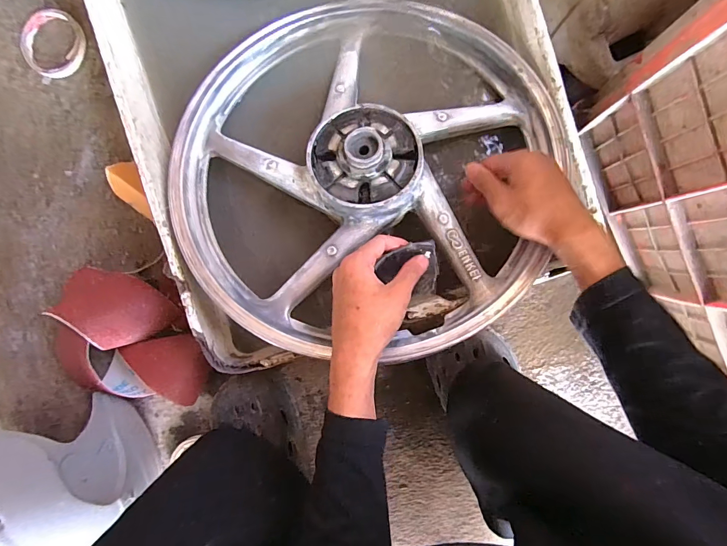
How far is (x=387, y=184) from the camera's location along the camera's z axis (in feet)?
1.367

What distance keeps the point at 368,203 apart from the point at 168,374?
33.9 centimetres

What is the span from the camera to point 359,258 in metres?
0.366

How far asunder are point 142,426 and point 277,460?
209mm

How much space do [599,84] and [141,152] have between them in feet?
1.837

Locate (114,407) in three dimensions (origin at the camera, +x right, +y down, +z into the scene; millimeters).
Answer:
(-320, 174, 494)

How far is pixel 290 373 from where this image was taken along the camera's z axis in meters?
0.558

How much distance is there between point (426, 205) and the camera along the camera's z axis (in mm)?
432

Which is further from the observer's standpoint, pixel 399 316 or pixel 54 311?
pixel 54 311

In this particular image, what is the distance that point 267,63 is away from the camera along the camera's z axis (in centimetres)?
50.4

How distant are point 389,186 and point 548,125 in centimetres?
19.5

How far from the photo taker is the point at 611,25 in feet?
1.517

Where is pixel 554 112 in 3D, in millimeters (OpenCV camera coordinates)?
(215, -180, 438)

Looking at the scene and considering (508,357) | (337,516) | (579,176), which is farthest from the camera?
(508,357)

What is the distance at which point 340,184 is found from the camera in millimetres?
421

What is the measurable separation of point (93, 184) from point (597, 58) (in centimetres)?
69.1

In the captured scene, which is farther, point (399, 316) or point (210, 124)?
point (210, 124)

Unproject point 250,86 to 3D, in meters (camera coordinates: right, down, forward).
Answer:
(-0.144, -0.236, 0.501)

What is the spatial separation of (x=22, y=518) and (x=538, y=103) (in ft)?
2.212

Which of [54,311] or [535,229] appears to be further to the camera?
[54,311]

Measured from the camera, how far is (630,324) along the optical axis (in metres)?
0.328

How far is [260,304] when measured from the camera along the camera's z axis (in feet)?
1.367

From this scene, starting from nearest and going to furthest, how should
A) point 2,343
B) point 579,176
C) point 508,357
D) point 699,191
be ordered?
point 699,191 < point 579,176 < point 508,357 < point 2,343
